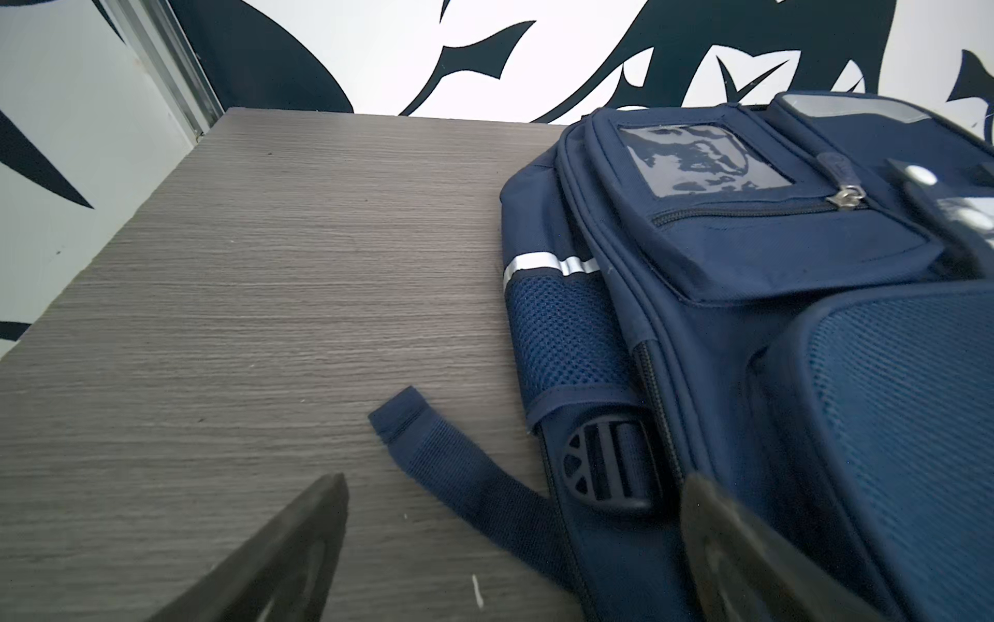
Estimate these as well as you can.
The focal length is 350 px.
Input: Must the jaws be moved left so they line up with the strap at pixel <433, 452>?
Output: yep
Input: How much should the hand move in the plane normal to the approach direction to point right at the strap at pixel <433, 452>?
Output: left: 3.0 cm, down: 3.7 cm
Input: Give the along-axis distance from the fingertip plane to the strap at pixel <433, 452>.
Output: 4.9 cm
